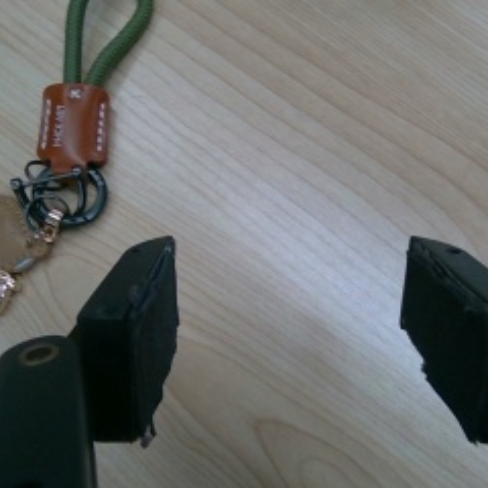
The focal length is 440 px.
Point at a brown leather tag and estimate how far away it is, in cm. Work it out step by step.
Position in the image: (76, 104)
Endpoints: (41, 129), (108, 129)
Size in pixels = 108 - 41 = 67 px
Actual size: about 2.5 cm
Distance = focal length * actual size / size in pixels = 440 * 2.5 / 67 = 16.4 cm
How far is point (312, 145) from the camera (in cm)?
18.1
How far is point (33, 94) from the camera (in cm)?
19.0
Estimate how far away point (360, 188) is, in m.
0.176
